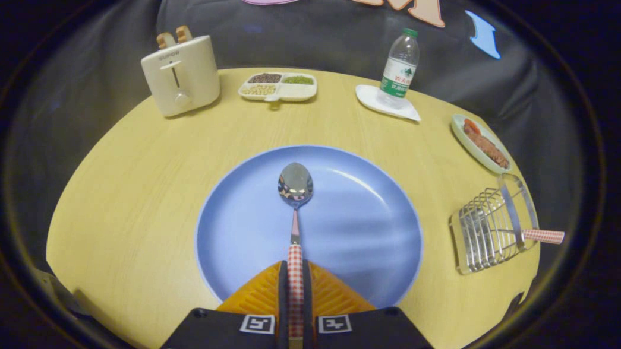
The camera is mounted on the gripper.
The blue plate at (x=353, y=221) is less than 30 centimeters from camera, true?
yes
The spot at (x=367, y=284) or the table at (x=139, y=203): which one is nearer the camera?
Looks like the spot at (x=367, y=284).
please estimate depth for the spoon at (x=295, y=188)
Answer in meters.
I'd estimate 0.194 meters.
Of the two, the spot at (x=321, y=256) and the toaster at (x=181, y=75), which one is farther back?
The toaster at (x=181, y=75), by depth.
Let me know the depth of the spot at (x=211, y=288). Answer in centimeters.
Around 10.9 centimeters.
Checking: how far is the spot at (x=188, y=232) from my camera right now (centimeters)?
It's about 16.7 centimeters away.
